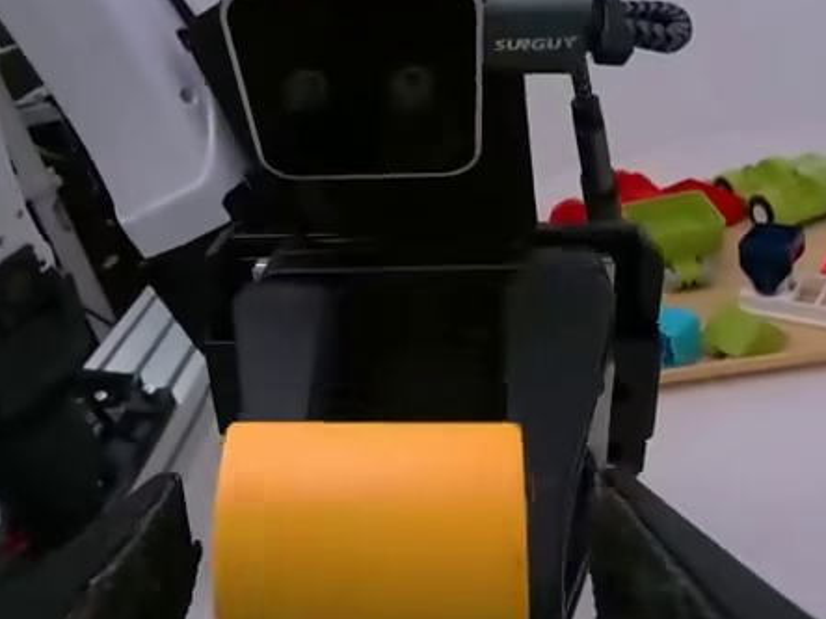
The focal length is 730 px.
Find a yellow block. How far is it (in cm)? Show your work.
Position in the image: (373, 539)
Endpoints: (213, 552), (525, 552)
Size in pixels = 525 - 213 = 312 px
True size ≈ 3.1 cm
Distance from the camera = focal length × true size / size in pixels = 730 × 3.1 / 312 = 7.3 cm
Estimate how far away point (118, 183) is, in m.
0.252
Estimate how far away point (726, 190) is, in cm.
61.4
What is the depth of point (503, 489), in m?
0.073
